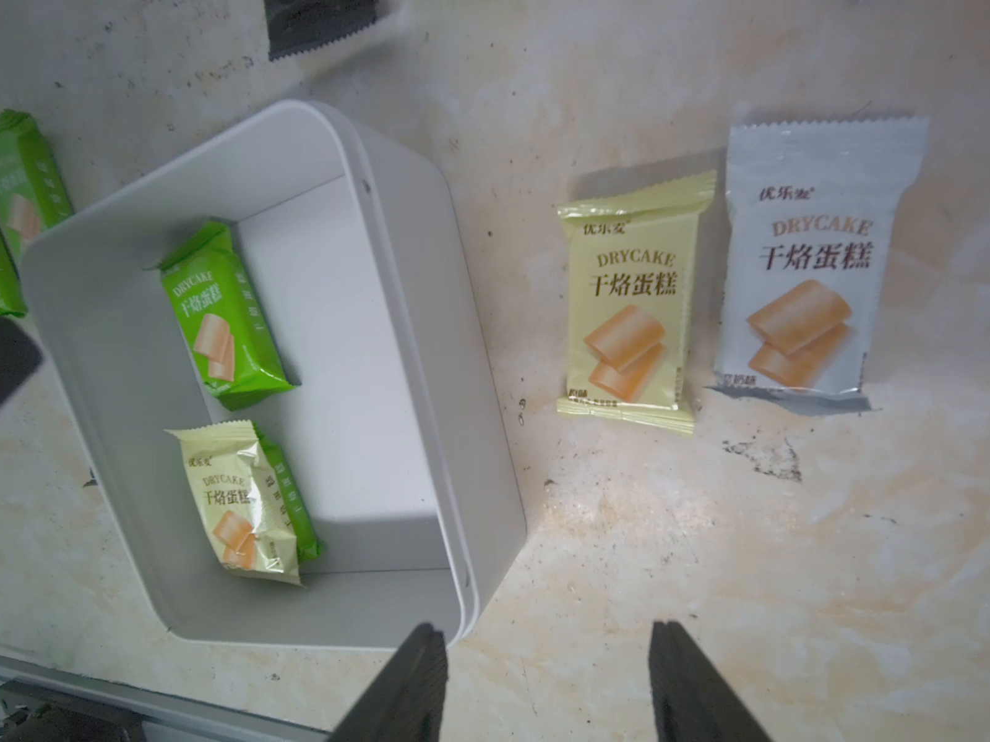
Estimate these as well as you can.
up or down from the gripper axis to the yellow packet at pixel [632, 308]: up
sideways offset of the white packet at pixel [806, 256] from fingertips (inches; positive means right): +3.2
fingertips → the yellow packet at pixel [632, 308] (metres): 0.099
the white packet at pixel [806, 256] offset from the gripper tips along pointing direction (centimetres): 7.3
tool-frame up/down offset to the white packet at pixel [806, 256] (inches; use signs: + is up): +2.5
